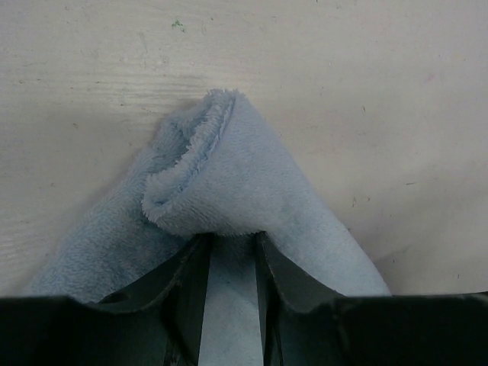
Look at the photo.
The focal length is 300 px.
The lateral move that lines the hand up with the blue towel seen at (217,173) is five millimetres to the left.
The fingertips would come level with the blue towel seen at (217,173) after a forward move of ten millimetres.
